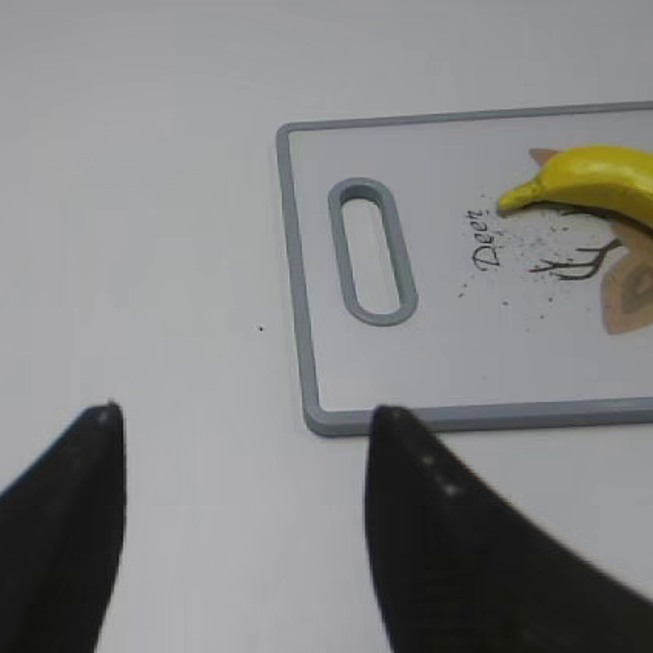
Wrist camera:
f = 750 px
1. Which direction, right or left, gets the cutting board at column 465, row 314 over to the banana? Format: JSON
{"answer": "right"}
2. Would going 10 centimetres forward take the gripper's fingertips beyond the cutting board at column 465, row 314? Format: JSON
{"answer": false}
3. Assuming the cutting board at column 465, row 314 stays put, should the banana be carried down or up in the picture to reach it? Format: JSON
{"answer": "down"}
